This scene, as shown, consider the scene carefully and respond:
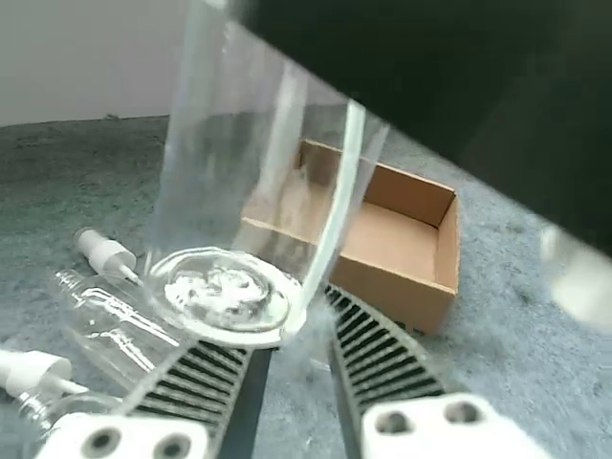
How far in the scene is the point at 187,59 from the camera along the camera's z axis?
1.462 feet

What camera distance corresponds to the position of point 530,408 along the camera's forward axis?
0.920 feet

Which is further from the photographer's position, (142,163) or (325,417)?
(142,163)

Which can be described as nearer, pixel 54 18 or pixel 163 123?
pixel 54 18

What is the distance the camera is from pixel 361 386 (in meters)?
0.089

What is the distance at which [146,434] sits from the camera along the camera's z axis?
7.2 cm

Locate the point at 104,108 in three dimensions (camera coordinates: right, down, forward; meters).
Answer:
(-0.196, -0.116, 0.423)

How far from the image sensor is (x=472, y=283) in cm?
38.2

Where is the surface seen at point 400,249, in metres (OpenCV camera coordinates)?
(0.086, 0.019, 0.393)

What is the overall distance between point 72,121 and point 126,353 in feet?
1.000

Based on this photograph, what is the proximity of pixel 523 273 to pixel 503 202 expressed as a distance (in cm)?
14.8

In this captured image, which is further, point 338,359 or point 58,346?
point 58,346

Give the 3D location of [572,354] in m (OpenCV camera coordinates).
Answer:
(0.204, 0.097, 0.332)

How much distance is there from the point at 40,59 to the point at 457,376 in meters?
0.417

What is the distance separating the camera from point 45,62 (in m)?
0.373

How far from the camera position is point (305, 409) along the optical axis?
24.6cm

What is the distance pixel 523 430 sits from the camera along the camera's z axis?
0.266 metres

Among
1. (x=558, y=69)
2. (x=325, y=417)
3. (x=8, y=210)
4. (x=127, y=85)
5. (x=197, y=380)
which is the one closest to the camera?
(x=558, y=69)

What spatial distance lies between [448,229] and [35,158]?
1.239 feet

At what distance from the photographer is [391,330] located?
10.1 cm

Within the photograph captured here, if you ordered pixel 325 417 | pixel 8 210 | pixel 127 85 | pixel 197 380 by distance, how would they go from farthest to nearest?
pixel 127 85, pixel 8 210, pixel 325 417, pixel 197 380

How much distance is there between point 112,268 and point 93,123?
0.227 meters

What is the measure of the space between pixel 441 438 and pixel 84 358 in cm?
22.8
